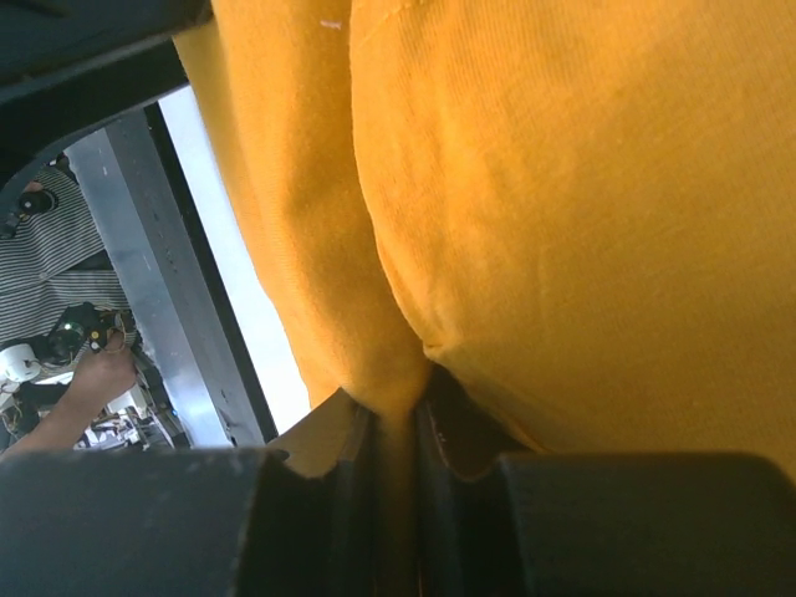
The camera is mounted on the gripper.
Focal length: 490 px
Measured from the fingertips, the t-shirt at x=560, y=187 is 9 cm away.
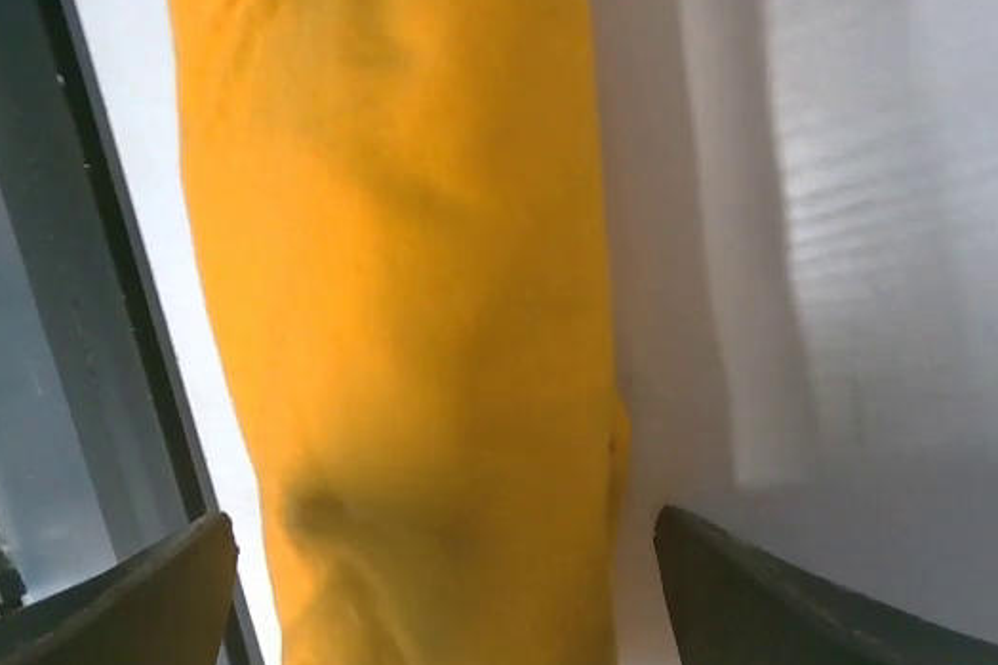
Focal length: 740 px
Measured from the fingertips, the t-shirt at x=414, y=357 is 4 cm away.
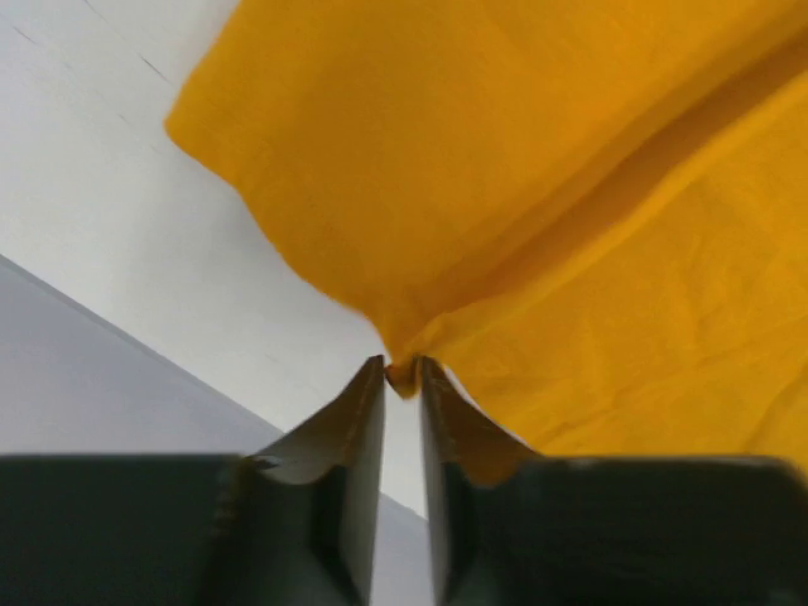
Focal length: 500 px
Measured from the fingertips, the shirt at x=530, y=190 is 7 cm away.
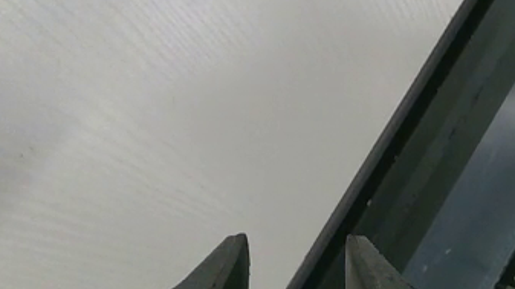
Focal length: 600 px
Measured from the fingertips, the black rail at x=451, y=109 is 34 cm away.
